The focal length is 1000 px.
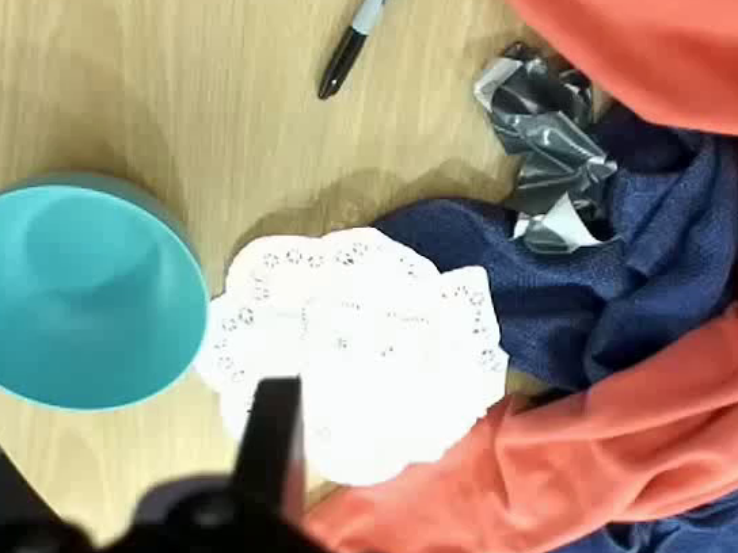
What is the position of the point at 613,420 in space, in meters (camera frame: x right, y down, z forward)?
(0.168, 0.099, 0.676)

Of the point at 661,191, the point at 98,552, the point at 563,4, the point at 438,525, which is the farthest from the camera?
the point at 438,525

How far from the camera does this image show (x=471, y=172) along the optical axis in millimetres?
658

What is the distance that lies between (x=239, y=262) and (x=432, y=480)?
8.85 inches

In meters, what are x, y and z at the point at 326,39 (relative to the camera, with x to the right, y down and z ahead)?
(-0.026, -0.143, 0.605)

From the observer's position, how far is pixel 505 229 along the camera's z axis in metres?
0.658

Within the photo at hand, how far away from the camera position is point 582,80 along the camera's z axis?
62.7 centimetres

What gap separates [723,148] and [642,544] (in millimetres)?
316

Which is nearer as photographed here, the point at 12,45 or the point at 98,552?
the point at 98,552

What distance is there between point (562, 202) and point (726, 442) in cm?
20.0

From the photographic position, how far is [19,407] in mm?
737

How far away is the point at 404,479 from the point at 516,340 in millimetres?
143

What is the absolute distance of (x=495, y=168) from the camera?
25.89 inches

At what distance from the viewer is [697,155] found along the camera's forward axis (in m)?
0.639

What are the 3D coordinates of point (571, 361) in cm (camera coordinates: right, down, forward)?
(14.5, 6.1, 70.5)

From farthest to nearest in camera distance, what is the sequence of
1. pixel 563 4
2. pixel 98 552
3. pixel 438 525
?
pixel 438 525 > pixel 563 4 > pixel 98 552

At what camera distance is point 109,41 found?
1.965ft

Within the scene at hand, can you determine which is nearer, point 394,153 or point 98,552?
point 98,552

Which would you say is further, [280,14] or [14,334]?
[14,334]

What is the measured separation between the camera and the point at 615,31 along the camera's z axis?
1.936 ft

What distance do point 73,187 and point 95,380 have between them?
14.7 cm

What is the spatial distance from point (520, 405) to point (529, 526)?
0.295 ft

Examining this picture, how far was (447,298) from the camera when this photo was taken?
682mm
